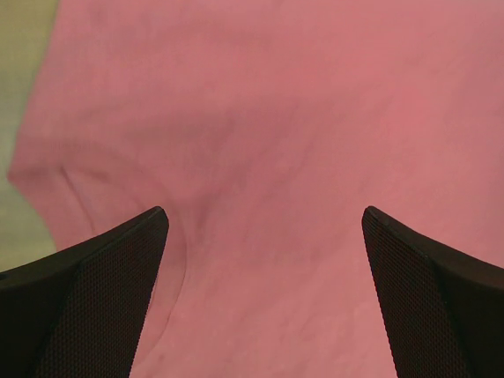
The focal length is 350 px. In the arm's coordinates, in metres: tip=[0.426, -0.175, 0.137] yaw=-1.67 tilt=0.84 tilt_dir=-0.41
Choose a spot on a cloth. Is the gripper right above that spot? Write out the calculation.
Cloth: at (240, 93)
Spot straight below the gripper: (217, 182)
Gap right in the picture ≈ 0.019 m
Gap up in the picture ≈ 0.068 m
Picture right, in the arm's axes = (cos(yaw), sin(yaw)) = (cos(-1.67), sin(-1.67)) = (-0.099, -0.995)
Picture up, in the arm's axes = (-sin(yaw), cos(yaw)) = (0.995, -0.099)
Move = gap right * picture right + gap up * picture up = 0.019 * (-0.099, -0.995) + 0.068 * (0.995, -0.099) = (0.066, -0.026) m
Goal = tip + move = (0.426, -0.175) + (0.066, -0.026) = (0.492, -0.201) m
Length of the move = sqrt(0.066^2 + (-0.026)^2) = 0.071 m
Lined up (within 0.02 m)? 0.071 >= 0.02, so no
